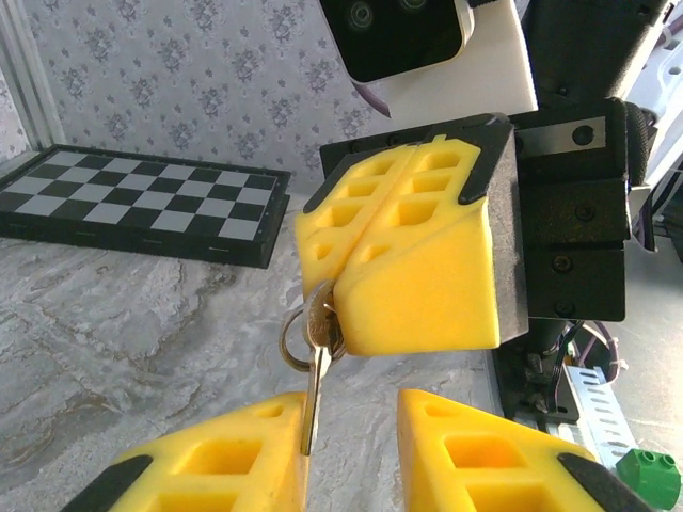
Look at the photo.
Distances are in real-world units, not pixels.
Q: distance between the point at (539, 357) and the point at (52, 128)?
Around 83.7 cm
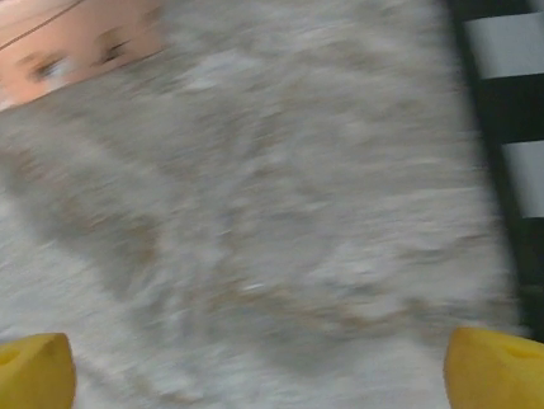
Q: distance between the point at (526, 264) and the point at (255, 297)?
Around 13.8 cm
